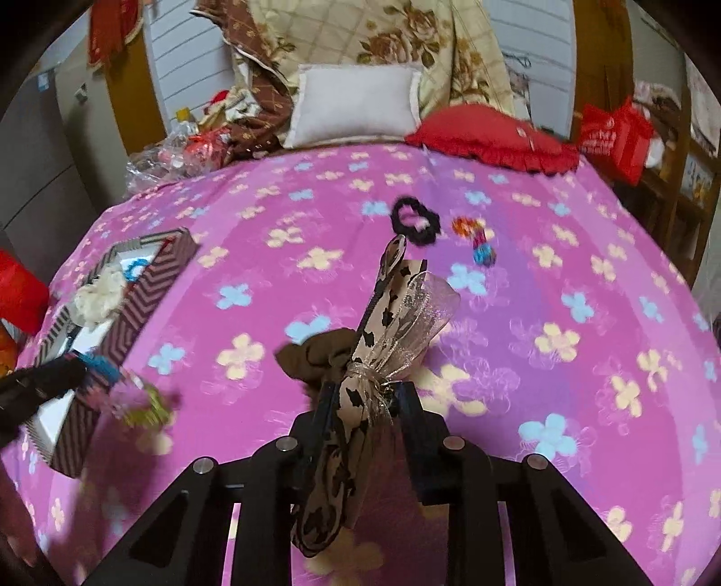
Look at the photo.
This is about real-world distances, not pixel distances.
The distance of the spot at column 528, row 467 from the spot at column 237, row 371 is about 0.20 metres.
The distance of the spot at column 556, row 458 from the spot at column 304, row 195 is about 0.43 metres.
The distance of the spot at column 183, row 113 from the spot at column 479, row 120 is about 1.15 metres.
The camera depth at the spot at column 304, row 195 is 0.38 metres.
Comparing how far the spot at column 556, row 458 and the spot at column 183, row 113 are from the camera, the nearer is the spot at column 556, row 458.
